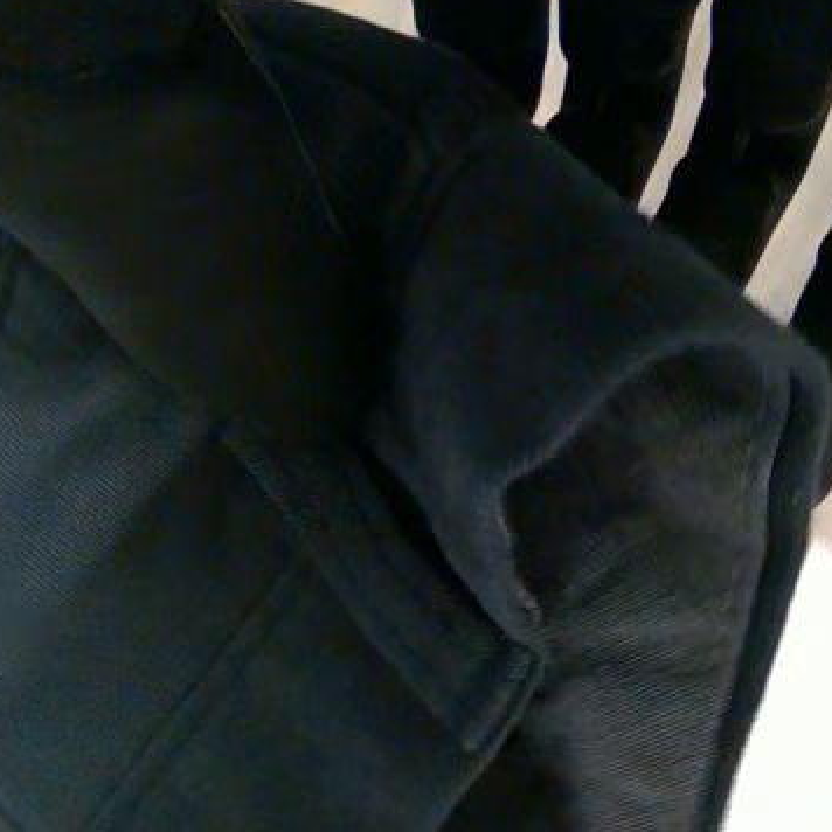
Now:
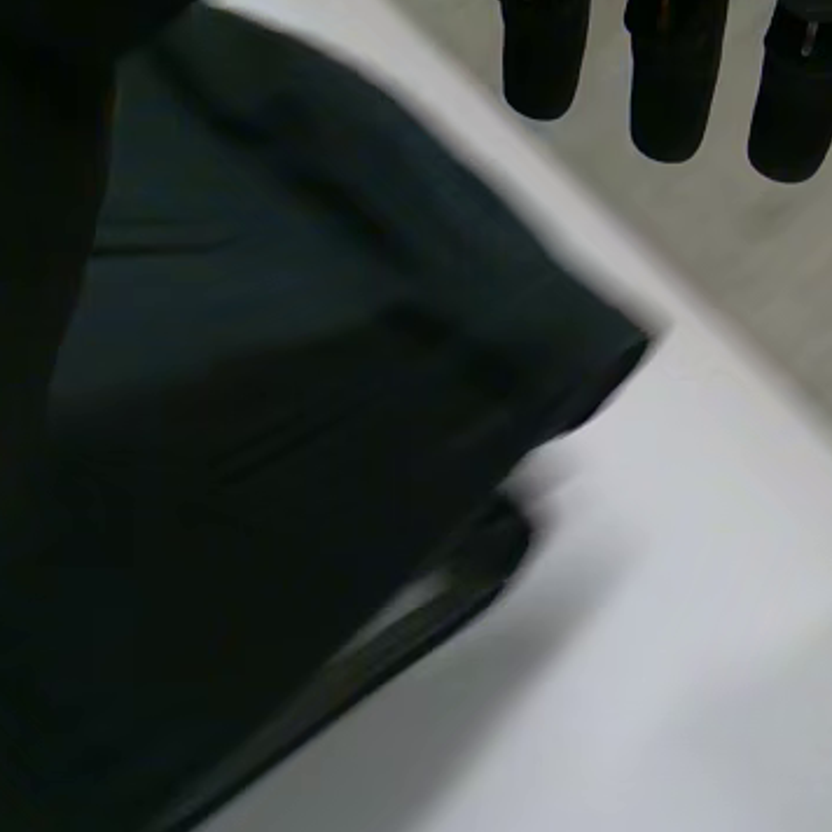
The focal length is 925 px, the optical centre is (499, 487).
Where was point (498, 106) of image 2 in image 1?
hidden
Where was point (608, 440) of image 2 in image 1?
[783, 736]
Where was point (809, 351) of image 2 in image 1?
out of view
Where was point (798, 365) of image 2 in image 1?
out of view
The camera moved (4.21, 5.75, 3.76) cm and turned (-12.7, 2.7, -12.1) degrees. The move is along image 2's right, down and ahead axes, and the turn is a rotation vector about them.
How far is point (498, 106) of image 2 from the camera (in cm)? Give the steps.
Match in image 1: hidden, so can't triangulate
Depth: about 64.8 cm
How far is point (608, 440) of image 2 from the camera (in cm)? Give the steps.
Match in image 1: (783, 736)
Lens distortion: small
Without the rotation = (783, 736) rotated by (12.7, -2.7, 12.1) degrees = (692, 571)
Parallax in y = 571 - 440 = 131 px
Pixels from centre = 571 - 487 = 84 px
Depth = (focal length * move down - pixels from centre * move ahead) / parallax = (925 * 5.75 - 84 * 3.76) / 131 = (5318.75 - 315.84) / 131 = 5002.91 / 131 = 38.2 cm
